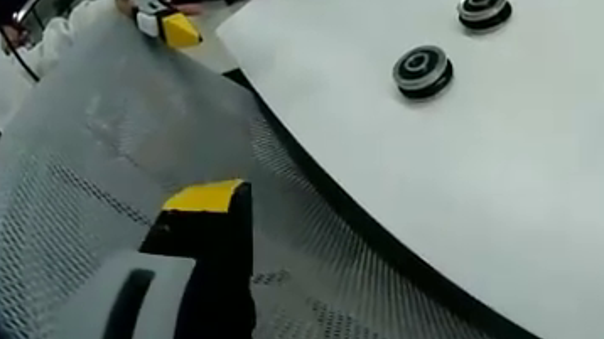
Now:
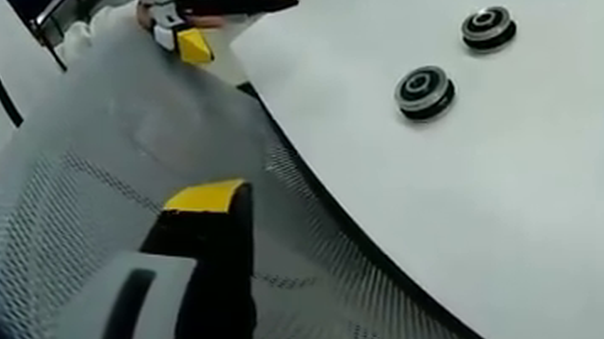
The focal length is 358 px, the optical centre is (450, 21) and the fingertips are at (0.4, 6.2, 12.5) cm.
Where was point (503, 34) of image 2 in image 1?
[499, 15]
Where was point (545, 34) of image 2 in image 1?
[540, 17]
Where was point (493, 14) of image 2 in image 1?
out of view
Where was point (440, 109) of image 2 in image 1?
[439, 89]
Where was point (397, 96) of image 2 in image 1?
[395, 75]
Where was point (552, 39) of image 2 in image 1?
[546, 22]
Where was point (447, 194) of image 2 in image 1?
[451, 173]
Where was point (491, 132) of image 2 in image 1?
[492, 111]
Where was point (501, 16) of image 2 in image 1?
out of view
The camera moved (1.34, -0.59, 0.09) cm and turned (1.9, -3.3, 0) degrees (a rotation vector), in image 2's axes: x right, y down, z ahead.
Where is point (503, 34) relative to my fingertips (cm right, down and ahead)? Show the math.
In image 1: (499, 15)
Lens distortion: small
Without the rotation = (499, 15) rotated by (-1.9, 3.3, 0) degrees = (520, 27)
Disparity in x = 520 - 503 = 17 px
Pixels from centre = 520 - 450 = 70 px
Depth = (focal length * move right - pixels from centre * move ahead) / disparity = (358 * 1.34 - 70 * 0.09) / 17 = (479.72 - 6.3) / 17 = 473.42 / 17 = 27.8 cm
Right of the camera = (x - centre x) * depth / focal length = (503 - 450) * 27.8 / 358 = 4.1 cm
Down from the camera = (y - centre y) * depth / focal length = (34 - 21) * 27.8 / 358 = 1.0 cm
Offset = (right, down, depth) - fingertips = (4.1, 1.0, 27.8) - (0.4, 6.2, 12.5) = (3.7, -5.2, 15.3) cm
Would closing now pinch that exact spot? no
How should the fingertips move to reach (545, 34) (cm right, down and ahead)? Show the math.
In image 1: (540, 17)
Lens distortion: small
Without the rotation = (540, 17) rotated by (-1.9, 3.3, 0) degrees = (562, 29)
Disparity in x = 562 - 545 = 17 px
Pixels from centre = 562 - 450 = 112 px
Depth = (focal length * move right - pixels from centre * move ahead) / disparity = (358 * 1.34 - 112 * 0.09) / 17 = (479.72 - 10.08) / 17 = 469.64 / 17 = 27.6 cm
Right of the camera ~ 7.6 cm
Down from the camera ~ 1.0 cm
Offset = (right, down, depth) - fingertips = (7.6, 1.0, 27.6) - (0.4, 6.2, 12.5) = (7.2, -5.2, 15.1) cm
Would closing now pinch that exact spot? no
